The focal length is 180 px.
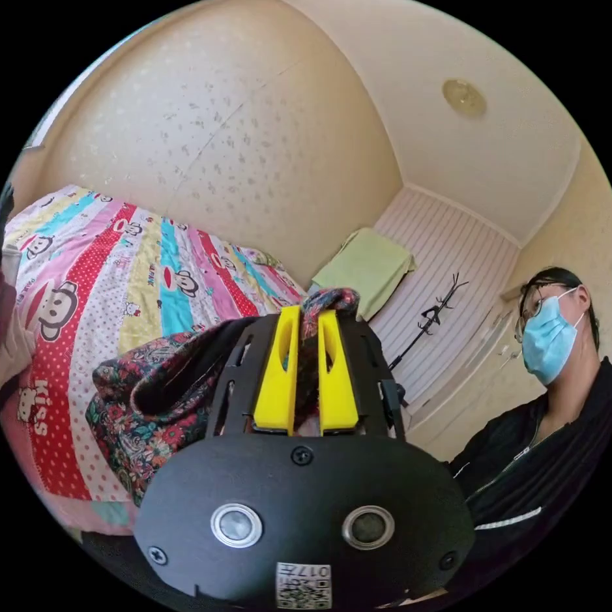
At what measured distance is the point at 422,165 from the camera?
6.701 ft

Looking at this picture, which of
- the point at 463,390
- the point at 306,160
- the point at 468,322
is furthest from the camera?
the point at 468,322

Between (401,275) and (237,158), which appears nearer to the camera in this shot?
(237,158)

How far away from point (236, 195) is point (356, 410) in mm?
1856

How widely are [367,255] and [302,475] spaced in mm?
2803

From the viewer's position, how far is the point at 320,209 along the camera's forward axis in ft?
6.940

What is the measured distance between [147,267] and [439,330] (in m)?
3.155

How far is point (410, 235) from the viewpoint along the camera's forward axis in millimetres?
2631

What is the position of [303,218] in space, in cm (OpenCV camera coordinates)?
(-3.4, -103.9, 206.1)

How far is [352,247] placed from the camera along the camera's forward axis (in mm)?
2698

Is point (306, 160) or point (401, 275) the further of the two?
point (401, 275)

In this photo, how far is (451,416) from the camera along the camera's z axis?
3.483ft

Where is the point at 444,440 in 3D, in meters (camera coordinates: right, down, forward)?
(1.005, 0.962, 0.874)

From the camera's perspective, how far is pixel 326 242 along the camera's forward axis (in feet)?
8.346

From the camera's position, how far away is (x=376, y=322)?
2.812m

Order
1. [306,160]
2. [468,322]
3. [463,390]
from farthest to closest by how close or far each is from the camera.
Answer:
[468,322]
[306,160]
[463,390]

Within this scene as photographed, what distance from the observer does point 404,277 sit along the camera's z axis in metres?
2.633

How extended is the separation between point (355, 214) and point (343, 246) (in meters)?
0.522

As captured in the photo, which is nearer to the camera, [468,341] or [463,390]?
[463,390]

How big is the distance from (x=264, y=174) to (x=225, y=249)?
0.799 metres

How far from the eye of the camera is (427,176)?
219.0 cm

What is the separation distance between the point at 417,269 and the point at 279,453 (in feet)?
10.193

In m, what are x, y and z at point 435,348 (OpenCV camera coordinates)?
(1.927, 0.614, 2.288)
